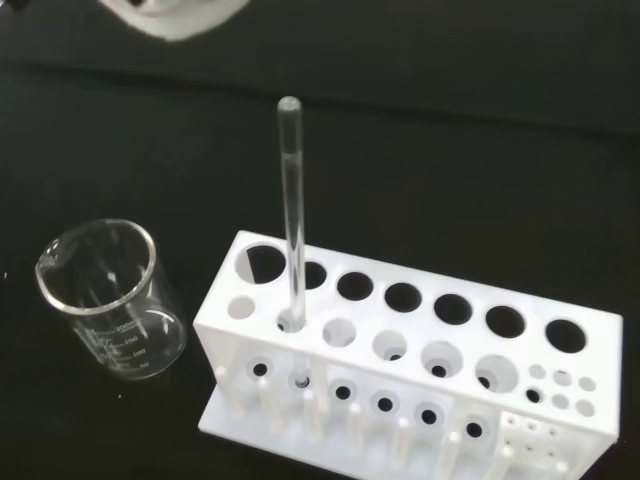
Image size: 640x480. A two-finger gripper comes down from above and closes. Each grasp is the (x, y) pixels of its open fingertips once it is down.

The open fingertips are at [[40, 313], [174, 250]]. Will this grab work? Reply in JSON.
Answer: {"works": true}

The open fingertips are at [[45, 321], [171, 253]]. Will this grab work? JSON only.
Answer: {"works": true}

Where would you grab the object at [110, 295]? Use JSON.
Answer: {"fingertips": [[43, 328], [176, 253]]}

